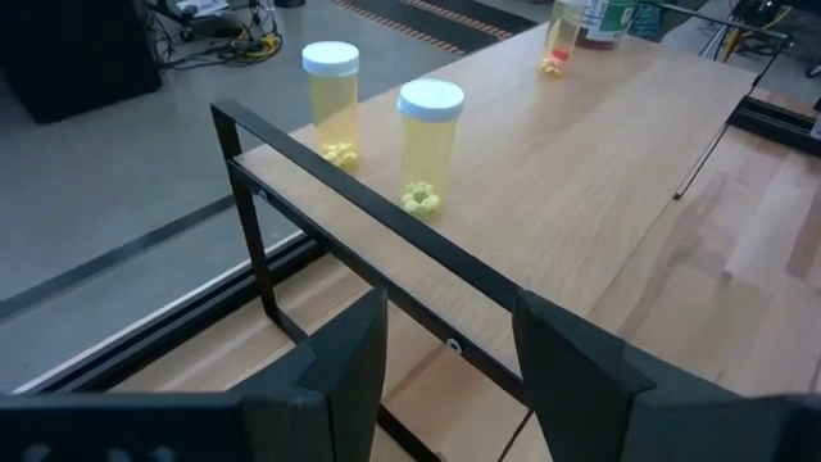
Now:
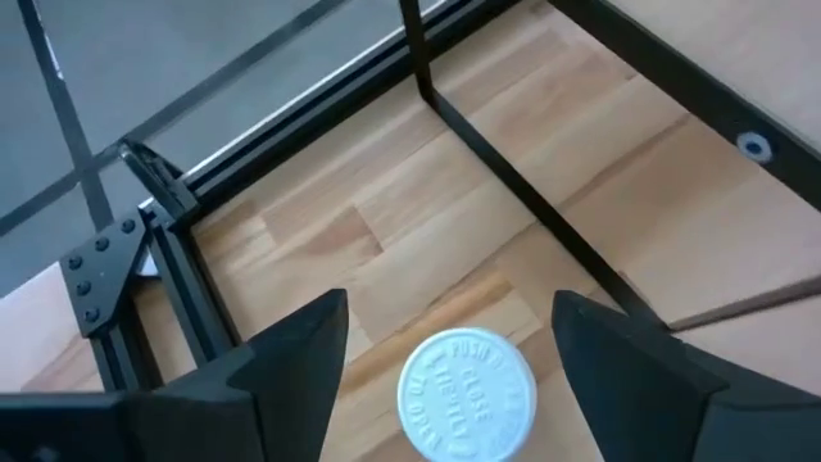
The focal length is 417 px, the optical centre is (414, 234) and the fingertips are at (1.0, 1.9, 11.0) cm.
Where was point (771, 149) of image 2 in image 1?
[460, 347]
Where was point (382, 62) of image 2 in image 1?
[231, 287]
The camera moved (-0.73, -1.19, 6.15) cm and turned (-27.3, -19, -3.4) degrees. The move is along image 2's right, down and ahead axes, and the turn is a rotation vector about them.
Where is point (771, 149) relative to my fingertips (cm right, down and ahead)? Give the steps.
Match in image 1: (460, 347)
Lens distortion: small
Without the rotation = (460, 347) rotated by (27.3, 19, 3.4) degrees = (610, 151)
Disparity in x = 610 − 771 = -161 px
Pixels from centre = 610 − 414 = 196 px
Depth = (focal length × move right − pixels from centre × move ahead) ÷ disparity = (417 × (-0.73) − 196 × 6.15) ÷ (-161) = (-304.41 − 1205.4) ÷ (-161) = -1509.81 ÷ (-161) = 9.4 cm
Right of the camera ≈ 8.2 cm
Down from the camera ≈ -1.9 cm
From the fingertips = (right, down, depth) − fingertips = (8.2, -1.9, 9.4) − (1.0, 1.9, 11.0) = (7.2, -3.8, -1.6) cm
If I closed now, would that point be between the fingertips? no
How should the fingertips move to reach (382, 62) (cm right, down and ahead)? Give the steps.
Match in image 1: (231, 287)
Lens distortion: small, but there's too little parallax to triangulate reliably
Depth ≈ 27.6 cm
Right of the camera = (x − centre x) × depth ÷ focal length = (382 − 414) × 27.6 ÷ 417 = -2.1 cm
Down from the camera = (y − centre y) × depth ÷ focal length = (62 − 234) × 27.6 ÷ 417 = -11.4 cm
From the fingertips = (right, down, depth) − fingertips = (-2.1, -11.4, 27.6) − (1.0, 1.9, 11.0) = (-3.1, -13.3, 16.6) cm
If I closed now, would that point be between the fingertips? no
